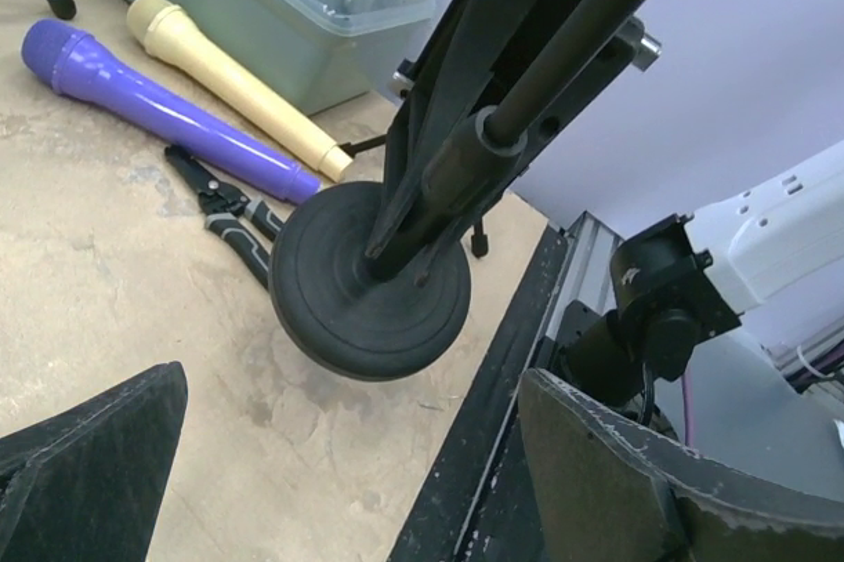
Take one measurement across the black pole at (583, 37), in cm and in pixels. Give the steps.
Actual span ≈ 1.1 cm
Opposite edges: (565, 21), (598, 50)
Span in pixels = √((598 - 565)² + (50 - 21)²) = 44 px
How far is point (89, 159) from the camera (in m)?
0.416
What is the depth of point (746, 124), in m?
0.612
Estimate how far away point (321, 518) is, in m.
0.323
